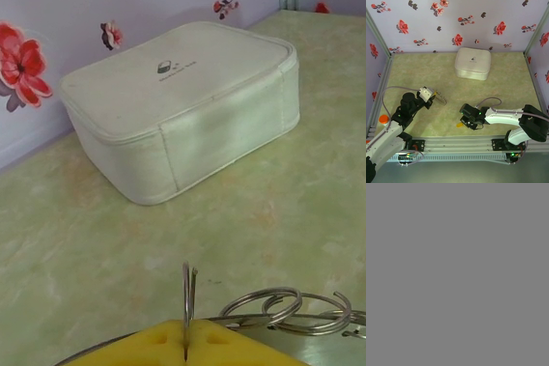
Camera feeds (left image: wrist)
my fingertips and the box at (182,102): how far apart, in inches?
Something like 12.8 inches.
